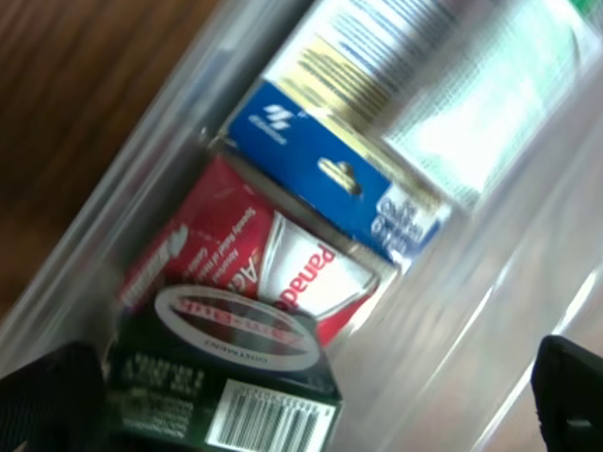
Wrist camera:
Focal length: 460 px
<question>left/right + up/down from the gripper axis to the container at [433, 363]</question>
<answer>2.6 inches right / 4.3 inches down</answer>
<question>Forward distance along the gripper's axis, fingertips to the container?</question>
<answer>4.1 inches</answer>
